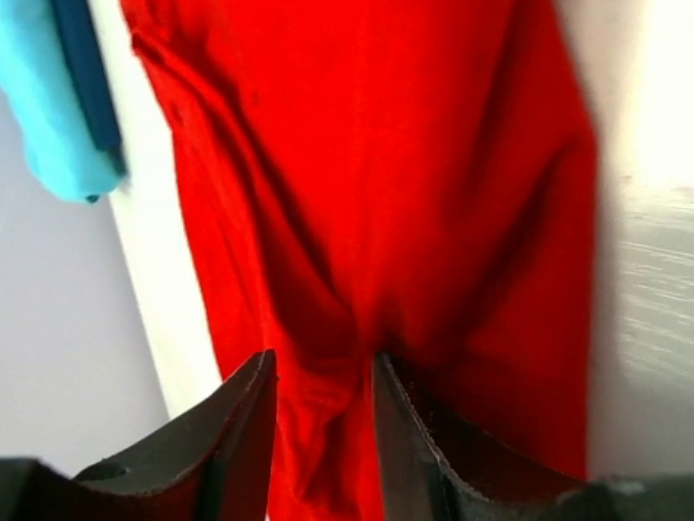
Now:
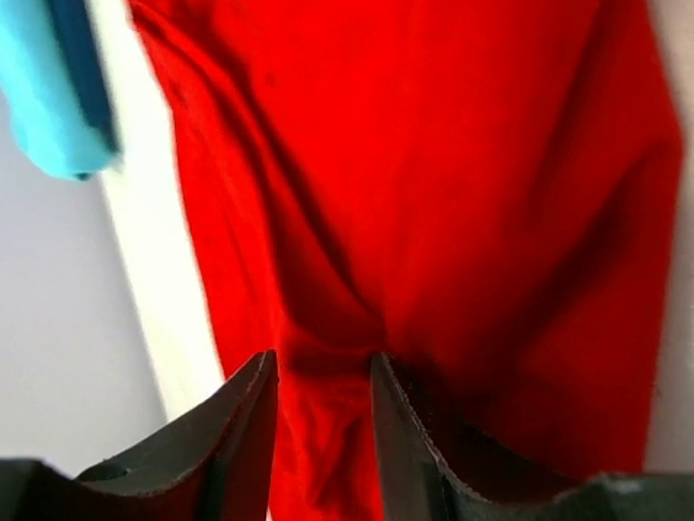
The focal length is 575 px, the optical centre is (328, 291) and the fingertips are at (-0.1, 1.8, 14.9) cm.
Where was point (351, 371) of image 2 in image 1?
[330, 368]
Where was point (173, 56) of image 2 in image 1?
[172, 80]
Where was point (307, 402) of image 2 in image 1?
[289, 398]
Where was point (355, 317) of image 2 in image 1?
[334, 315]
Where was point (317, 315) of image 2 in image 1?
[301, 314]
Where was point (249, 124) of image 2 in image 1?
[239, 139]
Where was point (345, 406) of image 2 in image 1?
[325, 402]
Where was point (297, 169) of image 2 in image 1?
[282, 178]
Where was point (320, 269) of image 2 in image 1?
[303, 271]
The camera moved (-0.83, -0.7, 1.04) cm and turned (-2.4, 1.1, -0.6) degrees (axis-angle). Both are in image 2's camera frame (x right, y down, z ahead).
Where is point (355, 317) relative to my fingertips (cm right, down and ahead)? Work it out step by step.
Match in image 1: (334, 315)
Lens distortion: small
With the camera's turn undone = (334, 315) rotated by (2.4, -1.1, 0.6) degrees = (323, 291)
Disparity in x = 323 − 355 = -32 px
Pixels from centre = 323 − 328 = -5 px
Depth = (focal length × move right − pixels from centre × move ahead) / disparity = (575 × (-0.83) − (-5) × 1.04) / (-32) = (-477.25 − (-5.2)) / (-32) = -472.05 / (-32) = 14.8 cm
Right of the camera = (x − centre x) × depth / focal length = (355 − 328) × 14.8 / 575 = 0.7 cm
Down from the camera = (y − centre y) × depth / focal length = (317 − 291) × 14.8 / 575 = 0.7 cm
Offset = (right, down, depth) − fingertips = (0.7, 0.7, 14.8) − (-0.1, 1.8, 14.9) = (0.8, -1.1, -0.1) cm
Between the fingers? maybe
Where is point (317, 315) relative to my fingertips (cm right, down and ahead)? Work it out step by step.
Match in image 1: (301, 314)
Lens distortion: small
With the camera's turn undone = (301, 314) rotated by (2.4, -1.1, 0.6) degrees = (290, 290)
Disparity in x = 290 − 317 = -27 px
Pixels from centre = 290 − 328 = -38 px
Depth = (focal length × move right − pixels from centre × move ahead) / disparity = (575 × (-0.83) − (-38) × 1.04) / (-27) = (-477.25 − (-39.52)) / (-27) = -437.73 / (-27) = 16.2 cm
Right of the camera = (x − centre x) × depth / focal length = (317 − 328) × 16.2 / 575 = -0.3 cm
Down from the camera = (y − centre y) × depth / focal length = (315 − 291) × 16.2 / 575 = 0.7 cm
Offset = (right, down, depth) − fingertips = (-0.3, 0.7, 16.2) − (-0.1, 1.8, 14.9) = (-0.2, -1.1, 1.3) cm
Between the fingers? no
